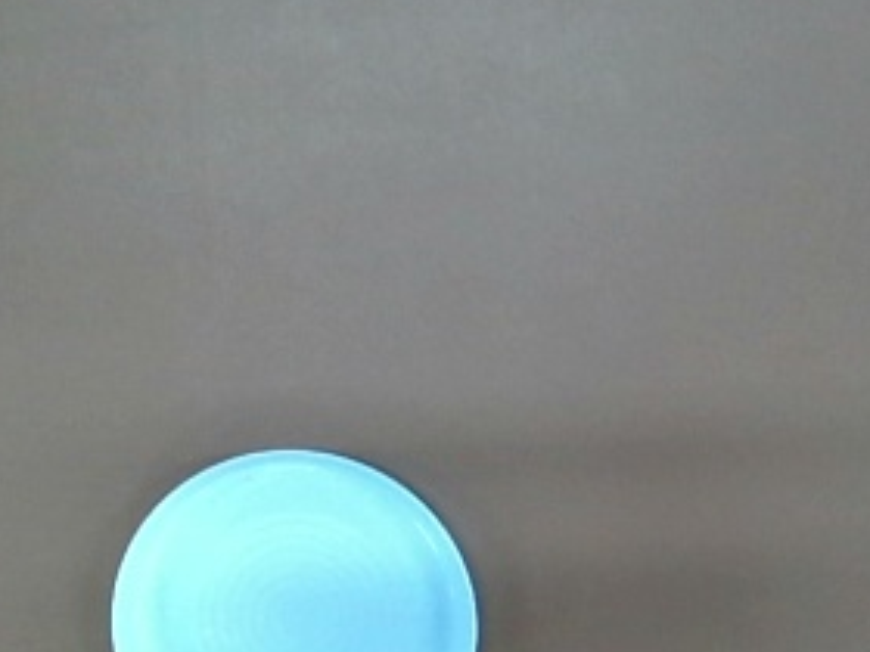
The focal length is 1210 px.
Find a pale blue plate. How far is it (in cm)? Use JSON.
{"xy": [293, 606], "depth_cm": 62.7}
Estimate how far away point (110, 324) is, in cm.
60.9
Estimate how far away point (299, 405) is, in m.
0.61
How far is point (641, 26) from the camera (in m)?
0.58
